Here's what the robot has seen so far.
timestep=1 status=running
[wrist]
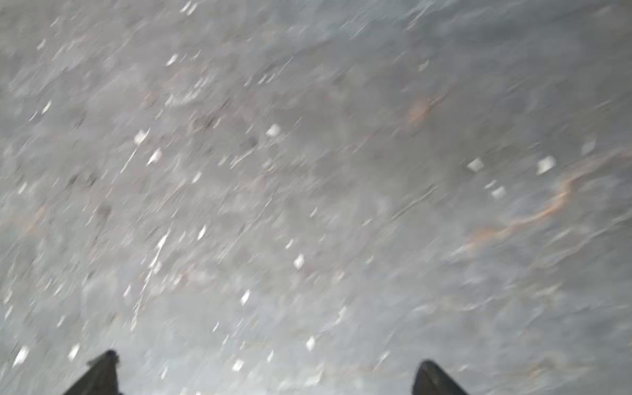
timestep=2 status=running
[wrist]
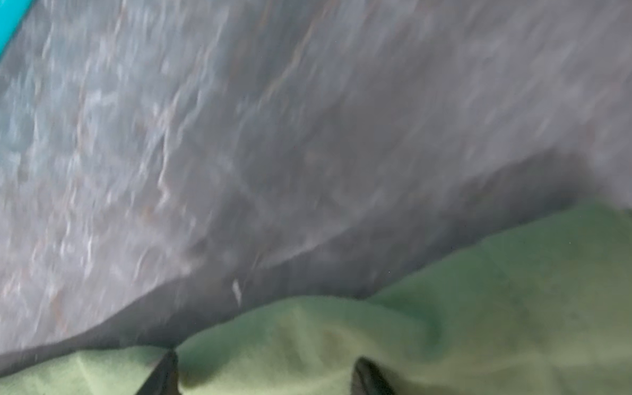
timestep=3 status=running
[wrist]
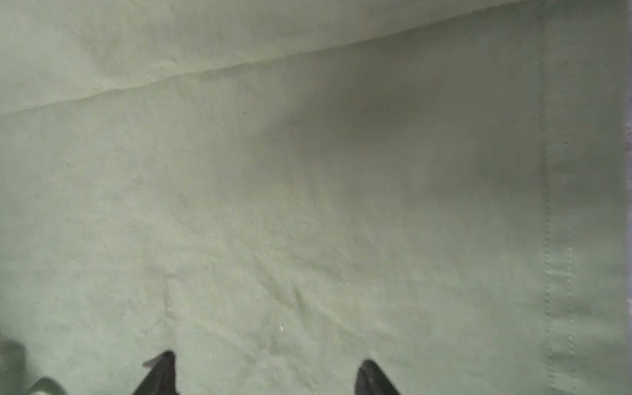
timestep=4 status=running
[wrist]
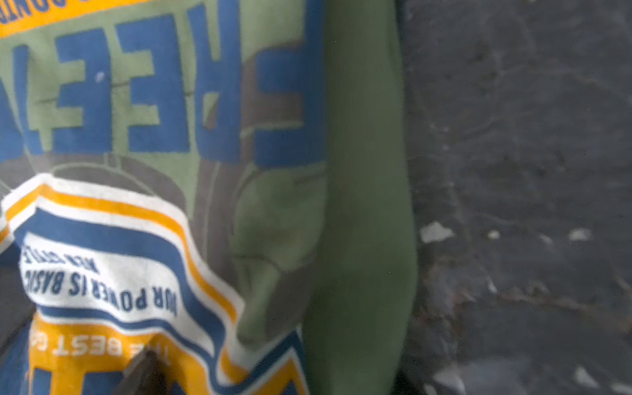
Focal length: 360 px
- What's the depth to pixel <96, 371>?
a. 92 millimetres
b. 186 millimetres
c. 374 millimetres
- a.
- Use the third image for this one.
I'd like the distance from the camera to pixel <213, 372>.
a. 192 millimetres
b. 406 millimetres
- a.
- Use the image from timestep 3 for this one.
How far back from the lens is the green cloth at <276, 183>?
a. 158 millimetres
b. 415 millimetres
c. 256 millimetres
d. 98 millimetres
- a.
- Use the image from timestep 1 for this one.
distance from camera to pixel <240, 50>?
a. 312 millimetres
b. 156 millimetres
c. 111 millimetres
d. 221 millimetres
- a.
